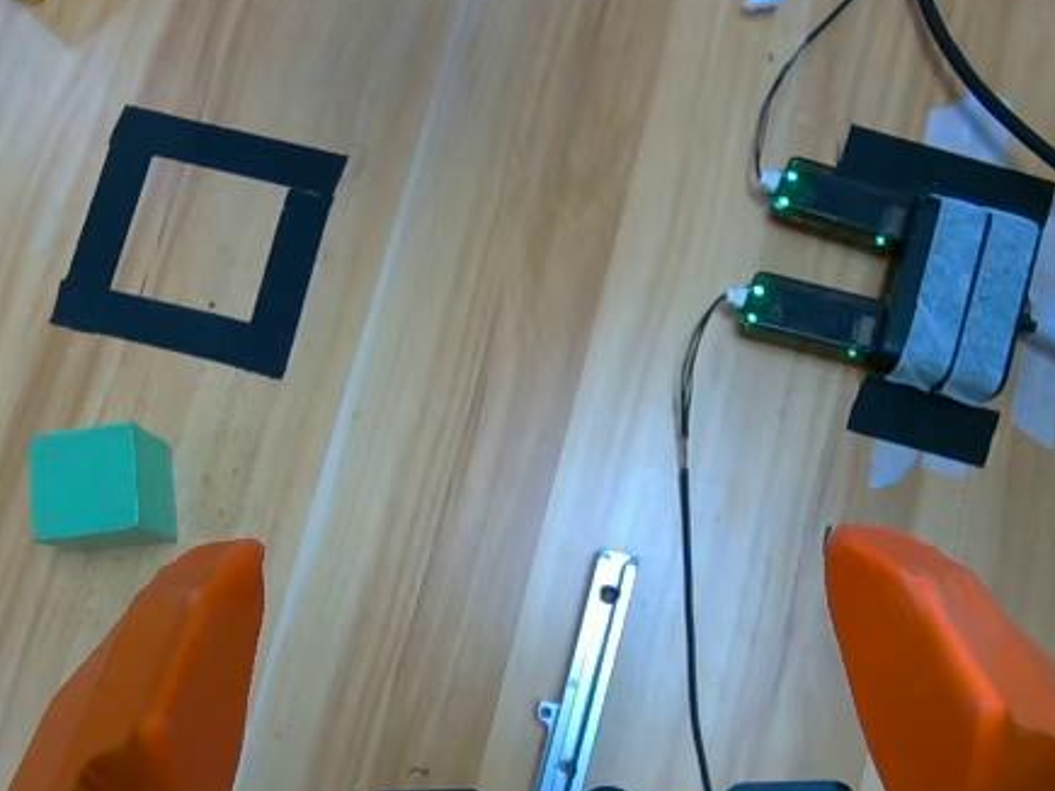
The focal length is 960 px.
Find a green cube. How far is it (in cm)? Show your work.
Location: (103, 481)
Edge pixels: (33, 491), (170, 480)
Apparent size = sqrt((170 - 33)^2 + (491 - 480)^2) = 137 px
Actual size ≈ 5.0 cm
Distance = focal length * actual size / apparent size = 960 * 5.0 / 137 = 35.0 cm
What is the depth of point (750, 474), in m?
0.380
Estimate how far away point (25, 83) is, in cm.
41.6
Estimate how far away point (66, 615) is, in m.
0.380
